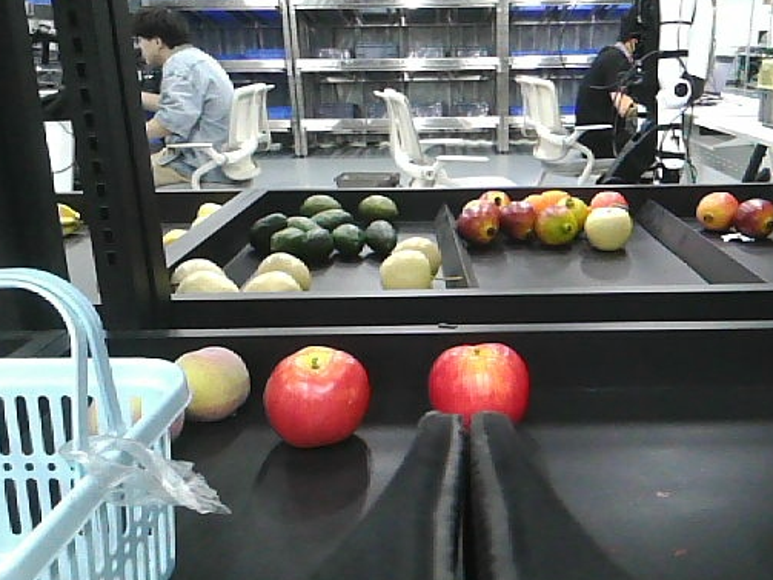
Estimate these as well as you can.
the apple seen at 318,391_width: 4 inches
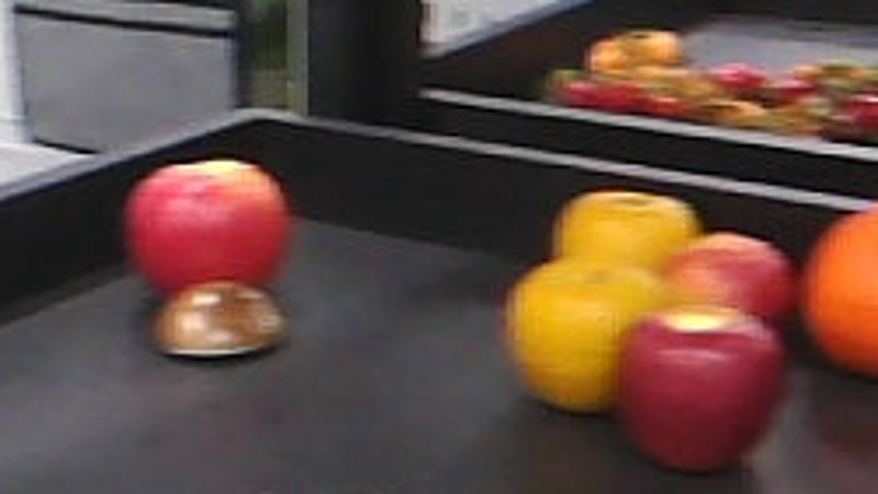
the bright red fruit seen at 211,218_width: 4 inches
